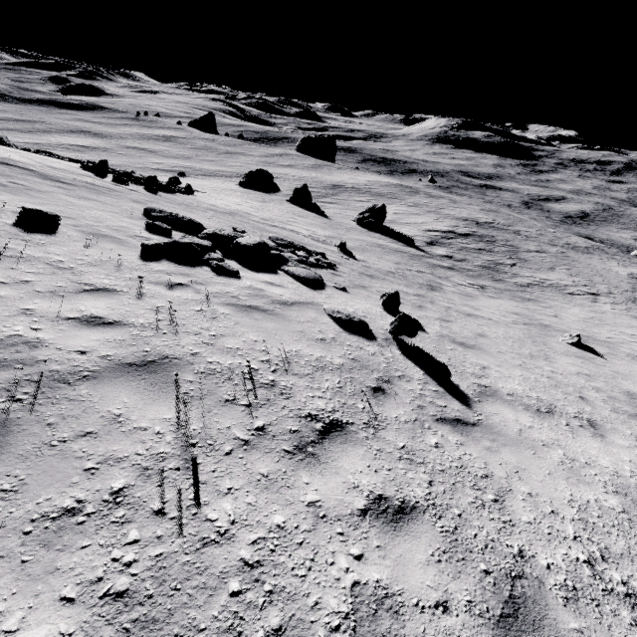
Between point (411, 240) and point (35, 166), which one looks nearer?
point (35, 166)

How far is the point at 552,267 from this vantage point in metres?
27.3

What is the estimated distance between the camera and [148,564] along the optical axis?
6.65ft

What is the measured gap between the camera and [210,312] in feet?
17.7

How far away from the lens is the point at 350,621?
2.12 metres

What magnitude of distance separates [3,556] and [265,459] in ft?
5.89

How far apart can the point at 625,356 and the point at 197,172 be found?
51269mm

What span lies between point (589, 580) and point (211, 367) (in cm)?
444

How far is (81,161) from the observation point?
20.8m

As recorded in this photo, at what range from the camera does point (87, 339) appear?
375cm

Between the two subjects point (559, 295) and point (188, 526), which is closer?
point (188, 526)

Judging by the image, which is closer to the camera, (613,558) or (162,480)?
(162,480)

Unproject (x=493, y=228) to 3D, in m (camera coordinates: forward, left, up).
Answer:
(37.91, -20.79, 10.72)

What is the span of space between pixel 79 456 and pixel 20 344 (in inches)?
67.9

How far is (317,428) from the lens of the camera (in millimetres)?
3721

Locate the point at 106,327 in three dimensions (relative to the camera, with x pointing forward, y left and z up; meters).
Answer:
(4.09, 2.72, -0.12)

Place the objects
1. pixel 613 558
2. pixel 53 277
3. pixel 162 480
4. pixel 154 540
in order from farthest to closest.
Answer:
pixel 53 277
pixel 613 558
pixel 162 480
pixel 154 540

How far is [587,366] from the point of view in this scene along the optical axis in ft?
33.7

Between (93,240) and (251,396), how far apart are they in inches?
222

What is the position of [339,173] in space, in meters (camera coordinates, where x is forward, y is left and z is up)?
(64.06, -4.30, 29.13)

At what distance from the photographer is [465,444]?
14.6 ft

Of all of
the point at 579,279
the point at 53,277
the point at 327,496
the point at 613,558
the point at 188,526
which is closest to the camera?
the point at 188,526

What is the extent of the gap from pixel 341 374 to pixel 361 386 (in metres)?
0.36
